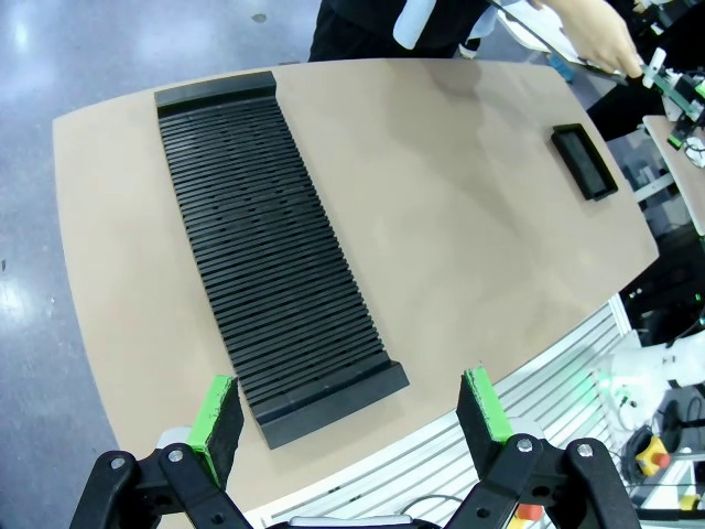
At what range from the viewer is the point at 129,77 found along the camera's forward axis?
147.5cm

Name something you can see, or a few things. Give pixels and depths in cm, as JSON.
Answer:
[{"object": "black slotted rack", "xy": [270, 231], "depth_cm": 48.5}]

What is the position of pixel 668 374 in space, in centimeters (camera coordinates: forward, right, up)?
(67.8, 71.4, -23.4)

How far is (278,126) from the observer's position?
21.16 inches

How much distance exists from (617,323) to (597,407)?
0.248 metres

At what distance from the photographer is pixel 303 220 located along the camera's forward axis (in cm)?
50.5

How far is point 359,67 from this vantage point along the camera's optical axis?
665mm

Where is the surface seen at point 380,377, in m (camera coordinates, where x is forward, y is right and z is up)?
(0.445, 0.033, -0.122)

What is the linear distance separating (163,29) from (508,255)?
197.1 centimetres

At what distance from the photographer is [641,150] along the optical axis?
5.895 ft

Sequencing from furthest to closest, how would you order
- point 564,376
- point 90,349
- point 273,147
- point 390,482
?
1. point 564,376
2. point 390,482
3. point 273,147
4. point 90,349

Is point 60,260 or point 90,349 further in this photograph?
point 60,260

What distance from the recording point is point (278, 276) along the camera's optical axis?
0.470 m

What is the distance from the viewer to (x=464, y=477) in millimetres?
639

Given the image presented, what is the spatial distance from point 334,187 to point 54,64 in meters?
1.857

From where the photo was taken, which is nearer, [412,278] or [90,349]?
[90,349]

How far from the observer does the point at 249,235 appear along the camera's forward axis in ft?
1.560

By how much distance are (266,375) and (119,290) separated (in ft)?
0.665
